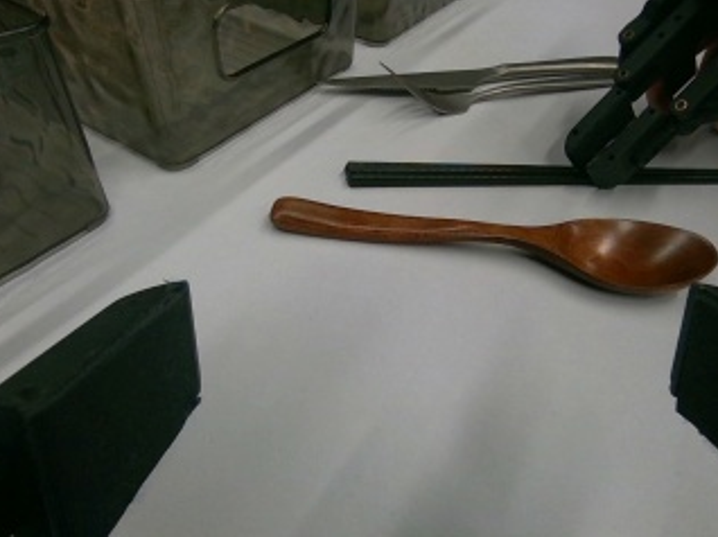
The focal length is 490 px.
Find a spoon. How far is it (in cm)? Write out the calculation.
Location: (635, 258)
Opposite edges: (271, 212), (715, 267)
Size in pixels = √((715 - 271)² + (267 - 212)²) = 447 px
True size ≈ 18.3 cm
Depth = focal length × true size / size in pixels = 490 × 18.3 / 447 = 20.1 cm
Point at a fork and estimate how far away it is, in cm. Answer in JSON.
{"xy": [448, 102], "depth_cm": 29.0}
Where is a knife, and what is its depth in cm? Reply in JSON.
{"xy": [579, 68], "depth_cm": 33.2}
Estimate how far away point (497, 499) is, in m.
0.145
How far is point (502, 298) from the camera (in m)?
0.198
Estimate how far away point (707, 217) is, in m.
0.249
